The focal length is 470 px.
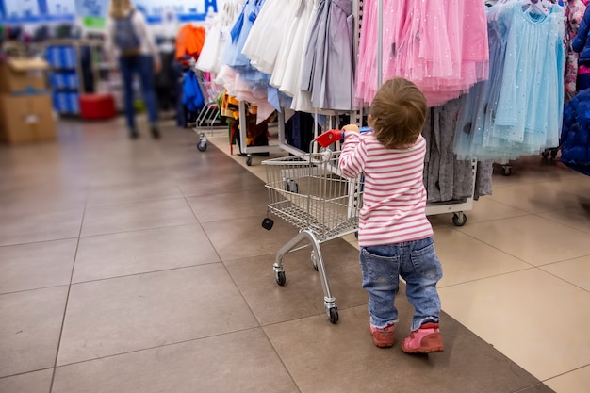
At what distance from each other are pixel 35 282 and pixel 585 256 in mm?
3004

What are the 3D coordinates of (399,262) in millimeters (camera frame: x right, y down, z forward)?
(387, 245, 1764)

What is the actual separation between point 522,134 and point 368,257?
137 cm

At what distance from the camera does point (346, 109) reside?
2896 millimetres

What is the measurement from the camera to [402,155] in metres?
1.72

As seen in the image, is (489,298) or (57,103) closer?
(57,103)

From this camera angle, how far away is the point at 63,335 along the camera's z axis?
6.43 ft

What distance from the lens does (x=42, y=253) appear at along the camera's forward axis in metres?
2.79

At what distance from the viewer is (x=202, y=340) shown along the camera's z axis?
1920mm

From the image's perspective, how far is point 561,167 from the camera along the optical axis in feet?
15.6

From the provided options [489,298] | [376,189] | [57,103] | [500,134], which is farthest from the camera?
[500,134]

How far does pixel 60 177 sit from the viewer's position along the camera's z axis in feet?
1.70

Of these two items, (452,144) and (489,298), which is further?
(452,144)

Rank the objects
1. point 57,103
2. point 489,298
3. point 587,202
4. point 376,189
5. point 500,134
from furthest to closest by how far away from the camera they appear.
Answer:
point 587,202 → point 500,134 → point 489,298 → point 376,189 → point 57,103

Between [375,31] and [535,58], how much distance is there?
89cm

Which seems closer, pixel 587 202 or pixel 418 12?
pixel 418 12

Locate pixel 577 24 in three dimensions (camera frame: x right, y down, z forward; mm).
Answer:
(2254, -1370, 3789)

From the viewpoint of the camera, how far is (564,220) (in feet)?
10.8

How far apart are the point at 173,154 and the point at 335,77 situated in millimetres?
2446

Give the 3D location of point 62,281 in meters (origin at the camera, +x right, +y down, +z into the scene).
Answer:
(-1.20, 0.44, 2.46)

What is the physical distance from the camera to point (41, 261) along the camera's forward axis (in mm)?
2680

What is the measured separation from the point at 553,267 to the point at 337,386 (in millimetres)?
1574

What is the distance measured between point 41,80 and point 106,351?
168 cm
